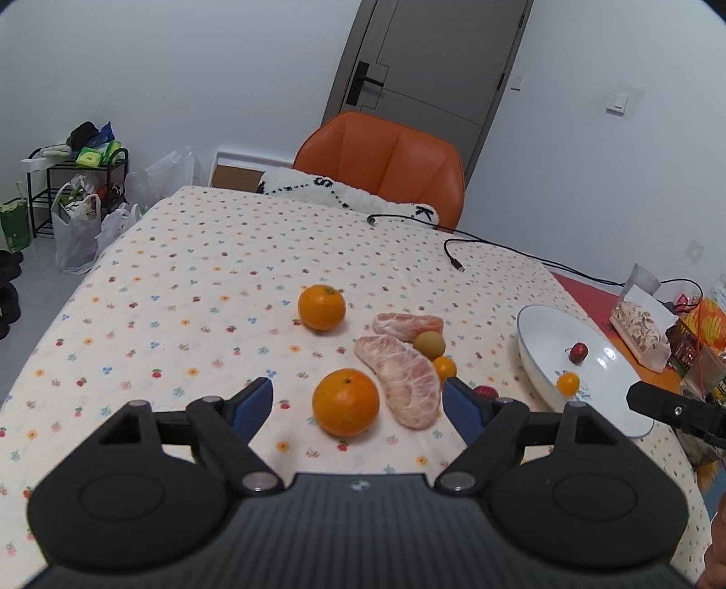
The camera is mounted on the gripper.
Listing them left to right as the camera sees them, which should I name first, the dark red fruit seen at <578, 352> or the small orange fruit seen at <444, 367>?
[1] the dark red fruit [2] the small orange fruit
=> 2
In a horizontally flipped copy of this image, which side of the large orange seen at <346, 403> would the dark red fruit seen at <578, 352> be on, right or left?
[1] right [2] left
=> 2
